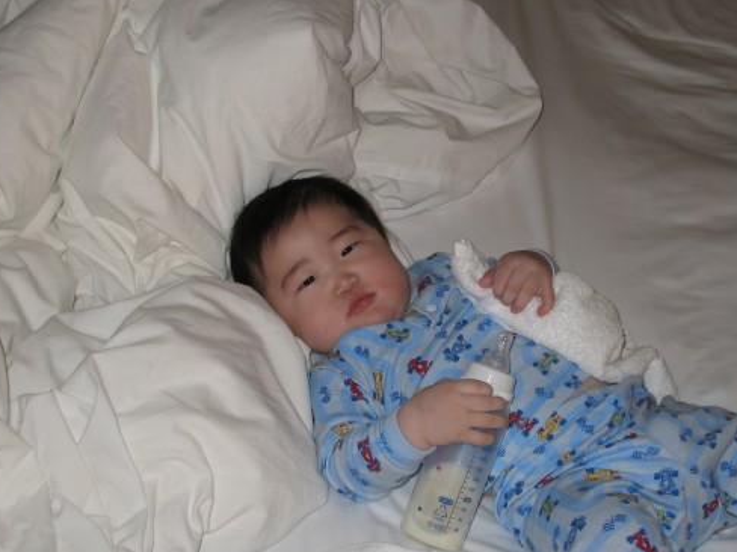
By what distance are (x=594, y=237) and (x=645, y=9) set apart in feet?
2.44

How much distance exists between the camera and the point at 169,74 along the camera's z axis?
1.28 m

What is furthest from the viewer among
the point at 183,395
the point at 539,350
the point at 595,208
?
the point at 595,208

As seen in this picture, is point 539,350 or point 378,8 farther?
point 378,8

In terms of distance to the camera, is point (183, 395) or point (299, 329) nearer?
point (183, 395)

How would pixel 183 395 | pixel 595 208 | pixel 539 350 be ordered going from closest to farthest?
pixel 183 395
pixel 539 350
pixel 595 208

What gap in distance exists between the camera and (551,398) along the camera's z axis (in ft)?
3.75

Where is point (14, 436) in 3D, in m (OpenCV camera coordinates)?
(-0.39, 0.18, 0.95)

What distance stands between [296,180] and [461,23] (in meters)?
0.50

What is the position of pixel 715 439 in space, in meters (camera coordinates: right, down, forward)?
(0.45, 0.21, 1.08)

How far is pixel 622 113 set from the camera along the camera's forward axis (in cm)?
161

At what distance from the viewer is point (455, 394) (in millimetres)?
1001

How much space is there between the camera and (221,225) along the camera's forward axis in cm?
130

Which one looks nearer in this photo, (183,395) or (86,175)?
(183,395)

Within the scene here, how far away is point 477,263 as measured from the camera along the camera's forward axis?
48.5 inches

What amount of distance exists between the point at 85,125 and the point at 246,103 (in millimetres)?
229

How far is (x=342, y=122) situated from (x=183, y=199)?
274mm

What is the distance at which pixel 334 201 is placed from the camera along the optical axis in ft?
4.18

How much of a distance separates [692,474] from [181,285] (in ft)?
2.30

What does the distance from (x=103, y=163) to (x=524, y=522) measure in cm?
74

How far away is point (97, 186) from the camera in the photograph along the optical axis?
1.20 metres

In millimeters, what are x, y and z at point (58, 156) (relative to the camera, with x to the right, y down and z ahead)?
(-435, -168, 1222)

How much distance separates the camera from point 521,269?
1.19m
